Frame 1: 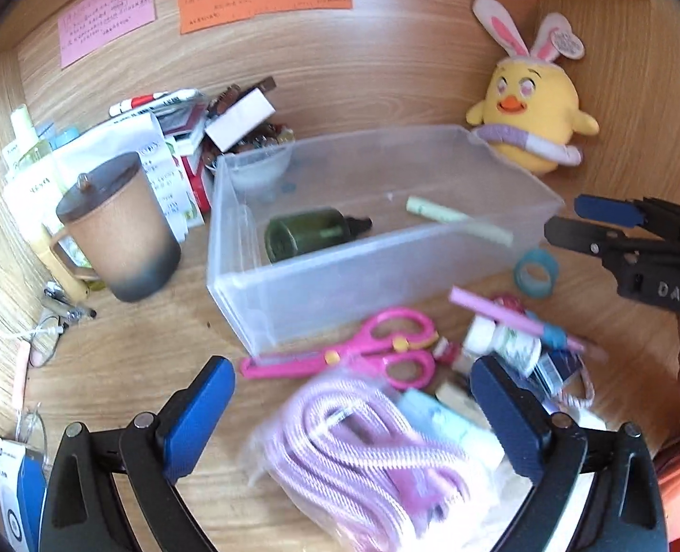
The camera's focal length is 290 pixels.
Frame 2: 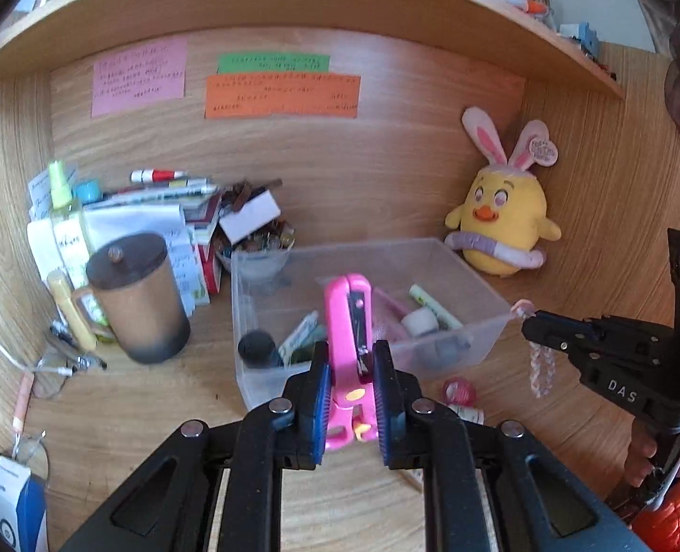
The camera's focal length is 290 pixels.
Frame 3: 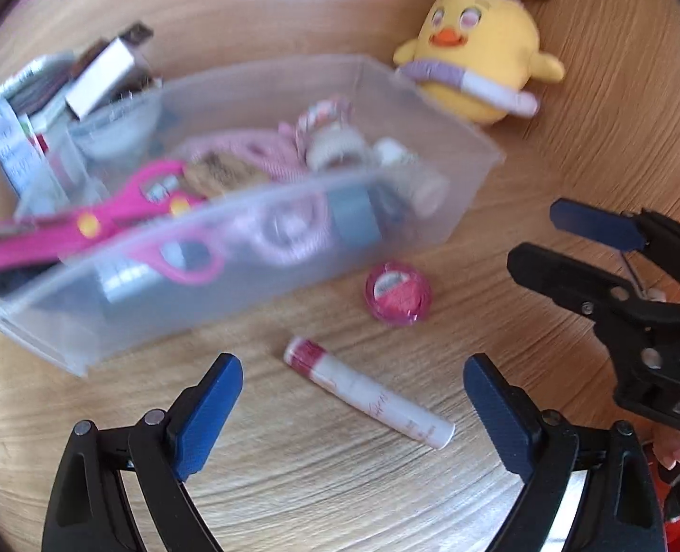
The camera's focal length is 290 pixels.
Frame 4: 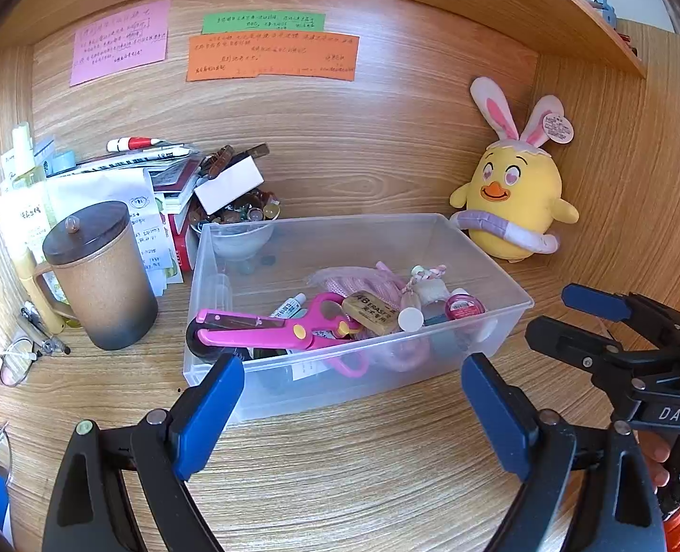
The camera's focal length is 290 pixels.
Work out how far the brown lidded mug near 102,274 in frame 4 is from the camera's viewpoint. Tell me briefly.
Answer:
Roughly 6.7 in.
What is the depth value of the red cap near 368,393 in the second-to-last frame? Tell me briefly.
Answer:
Its depth is about 4.6 in.
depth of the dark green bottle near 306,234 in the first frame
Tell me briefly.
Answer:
Roughly 8.0 in from the viewpoint.
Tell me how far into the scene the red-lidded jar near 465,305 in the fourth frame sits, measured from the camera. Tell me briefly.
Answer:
9.2 in or so.
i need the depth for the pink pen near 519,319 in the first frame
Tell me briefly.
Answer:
6.4 in, roughly.
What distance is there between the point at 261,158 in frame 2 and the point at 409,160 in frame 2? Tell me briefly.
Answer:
roughly 9.0 in
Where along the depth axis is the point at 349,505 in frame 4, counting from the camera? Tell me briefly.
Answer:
That's 5.6 in.
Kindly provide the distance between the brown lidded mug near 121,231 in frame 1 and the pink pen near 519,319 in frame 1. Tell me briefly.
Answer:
Around 11.6 in, point to point.
